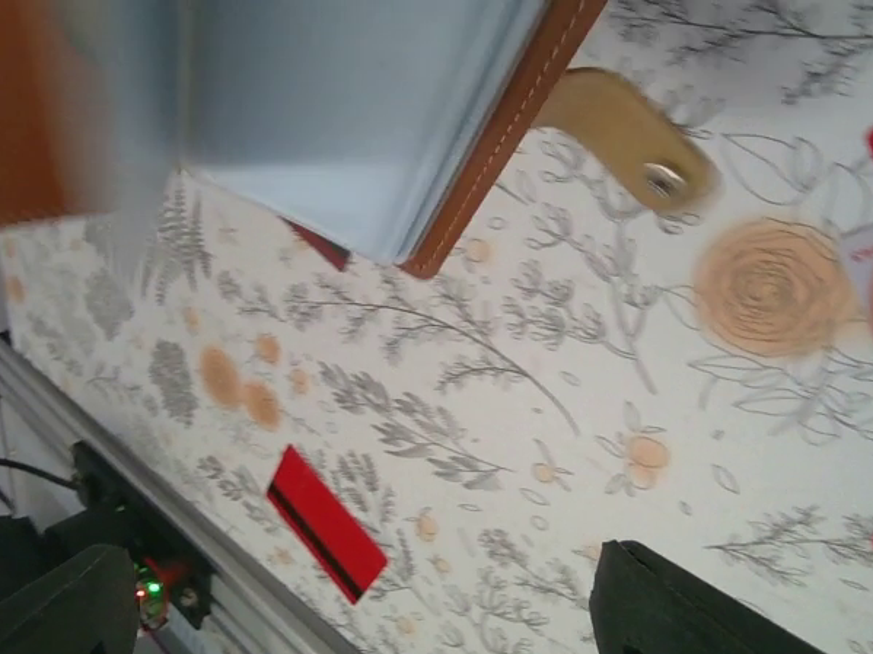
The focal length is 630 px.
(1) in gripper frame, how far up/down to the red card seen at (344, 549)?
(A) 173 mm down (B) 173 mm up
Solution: (A)
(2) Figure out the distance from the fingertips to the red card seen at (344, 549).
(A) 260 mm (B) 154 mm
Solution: (A)
